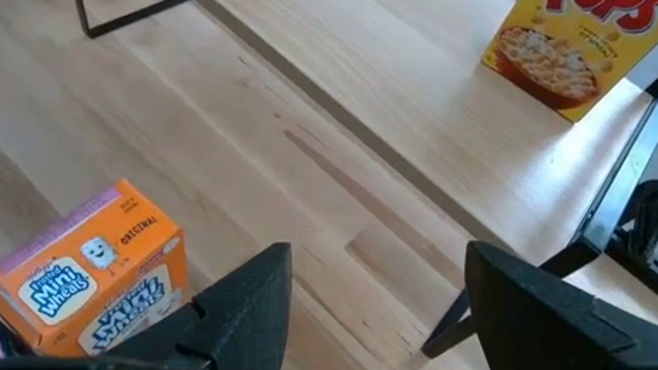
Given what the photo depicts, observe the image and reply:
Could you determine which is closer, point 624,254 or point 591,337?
point 591,337

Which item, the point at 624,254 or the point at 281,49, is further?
the point at 624,254

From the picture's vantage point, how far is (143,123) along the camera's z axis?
0.389m

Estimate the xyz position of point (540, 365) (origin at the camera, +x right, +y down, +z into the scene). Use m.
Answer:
(0.034, 0.029, 0.073)

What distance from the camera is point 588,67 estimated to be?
25.3cm

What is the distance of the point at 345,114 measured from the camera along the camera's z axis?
0.247 meters

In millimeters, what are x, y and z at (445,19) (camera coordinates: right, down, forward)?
(79, -113, 310)

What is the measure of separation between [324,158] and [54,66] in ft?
0.805

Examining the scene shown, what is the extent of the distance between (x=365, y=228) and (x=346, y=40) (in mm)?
164

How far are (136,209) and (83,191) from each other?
164 millimetres

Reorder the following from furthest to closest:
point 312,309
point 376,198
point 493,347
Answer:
point 376,198 → point 312,309 → point 493,347

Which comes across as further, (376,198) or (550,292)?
(376,198)

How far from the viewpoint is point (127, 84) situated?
408 millimetres

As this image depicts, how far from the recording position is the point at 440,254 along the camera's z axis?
15.17 inches

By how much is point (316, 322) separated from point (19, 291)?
19.5cm

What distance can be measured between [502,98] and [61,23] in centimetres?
39.6

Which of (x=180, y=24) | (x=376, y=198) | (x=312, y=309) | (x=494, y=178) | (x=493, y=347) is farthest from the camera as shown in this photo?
(x=180, y=24)

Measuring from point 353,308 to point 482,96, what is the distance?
0.176 meters

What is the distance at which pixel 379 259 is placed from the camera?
1.213 feet

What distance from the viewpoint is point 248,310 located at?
0.238 ft

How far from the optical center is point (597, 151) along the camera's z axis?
0.272m

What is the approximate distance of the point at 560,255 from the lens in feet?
0.651

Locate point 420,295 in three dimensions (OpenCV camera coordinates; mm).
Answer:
(72, 87, 361)
